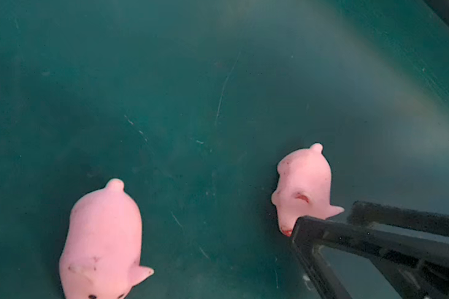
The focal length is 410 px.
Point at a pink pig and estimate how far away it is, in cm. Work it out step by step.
Pixel: (100, 268)
Endpoints: (60, 258), (141, 239)
Size in pixels = sqrt((141 - 60)^2 + (258 - 239)^2) = 83 px
Physical size ≈ 3.1 cm
Distance = focal length * physical size / size in pixels = 410 * 3.1 / 83 = 15.3 cm
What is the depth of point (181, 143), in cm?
21.4
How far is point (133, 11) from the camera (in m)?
0.215
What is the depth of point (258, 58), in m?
0.258
